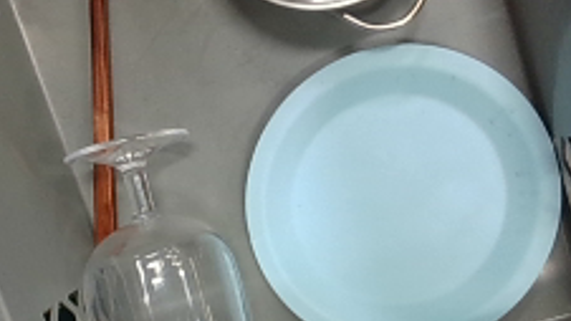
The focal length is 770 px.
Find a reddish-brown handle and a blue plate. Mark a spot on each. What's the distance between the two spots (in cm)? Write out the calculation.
Reddish-brown handle: pixel (97, 6), depth ≈ 41.9 cm
Blue plate: pixel (405, 188), depth ≈ 42.2 cm
Difference across the image ≈ 19.4 cm
Depth difference = 42.2 - 41.9 = 0.3 cm
Straight-line distance = √(difference across the image² + depth difference²) = √(19.4² + 0.3²) = 19.4 cm
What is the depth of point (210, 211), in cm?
44.3
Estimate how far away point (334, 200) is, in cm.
42.9
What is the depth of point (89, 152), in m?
0.386
